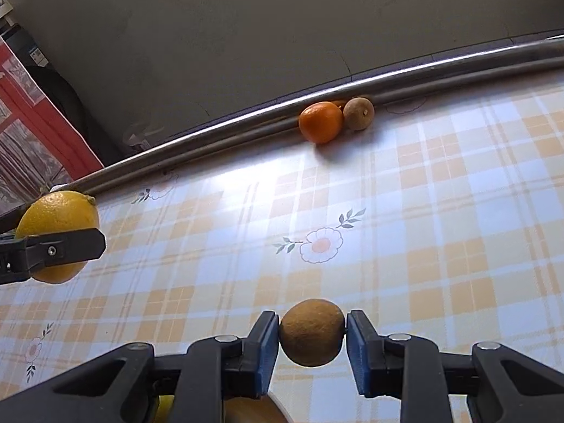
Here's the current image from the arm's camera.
Query: If something is placed just left of the orange @ x=319, y=122 in the picture, is it on the side of the orange @ x=319, y=122 that faces the lemon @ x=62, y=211?
Result: yes
Query: Which way would a fan aimed from the lemon at the small brown fruit @ x=359, y=112 push the air, right or left as seen by the camera?
Result: right
Query: If the rule is 'grab the lemon unless it is closer to the camera than the brown kiwi-like fruit @ x=313, y=326', should the lemon be grabbed?
Result: yes
